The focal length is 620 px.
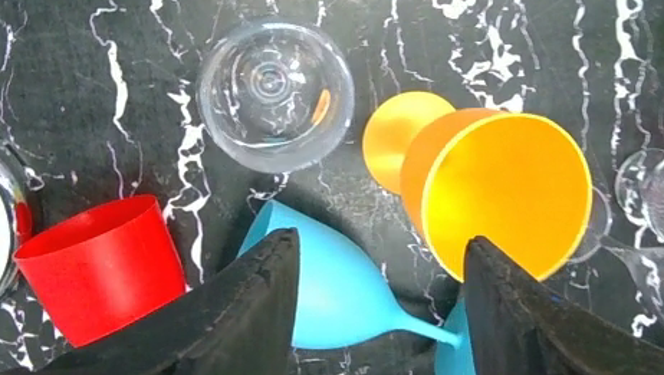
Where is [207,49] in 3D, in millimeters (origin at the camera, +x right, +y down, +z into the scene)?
(-79, -89, 406)

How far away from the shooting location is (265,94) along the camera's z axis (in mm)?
249

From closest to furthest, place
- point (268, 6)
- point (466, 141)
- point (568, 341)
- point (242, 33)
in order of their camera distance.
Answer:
point (568, 341) < point (242, 33) < point (466, 141) < point (268, 6)

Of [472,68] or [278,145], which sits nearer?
[278,145]

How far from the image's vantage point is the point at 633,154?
461 mm

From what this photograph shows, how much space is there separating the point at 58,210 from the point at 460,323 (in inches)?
11.11

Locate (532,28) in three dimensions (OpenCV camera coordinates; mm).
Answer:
(143, -114, 428)

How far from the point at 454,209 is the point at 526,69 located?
0.15m

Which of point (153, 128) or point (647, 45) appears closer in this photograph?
point (153, 128)

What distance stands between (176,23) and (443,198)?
20.1 centimetres

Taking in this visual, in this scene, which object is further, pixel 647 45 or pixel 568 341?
pixel 647 45

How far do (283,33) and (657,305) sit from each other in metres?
0.26

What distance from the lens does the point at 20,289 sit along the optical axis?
42.9 centimetres

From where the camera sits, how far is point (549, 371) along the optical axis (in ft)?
0.24

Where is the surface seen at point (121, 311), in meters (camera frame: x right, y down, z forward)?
(-0.118, 0.070, 0.366)

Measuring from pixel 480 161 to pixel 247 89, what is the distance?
0.15 meters

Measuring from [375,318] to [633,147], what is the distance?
0.792 ft

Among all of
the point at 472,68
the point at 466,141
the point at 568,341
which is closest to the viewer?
the point at 568,341

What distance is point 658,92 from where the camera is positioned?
451mm

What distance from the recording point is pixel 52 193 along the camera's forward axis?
416 mm

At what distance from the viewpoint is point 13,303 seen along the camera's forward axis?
43.0cm

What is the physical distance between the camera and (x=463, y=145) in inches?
13.67

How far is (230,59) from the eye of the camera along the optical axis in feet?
0.78
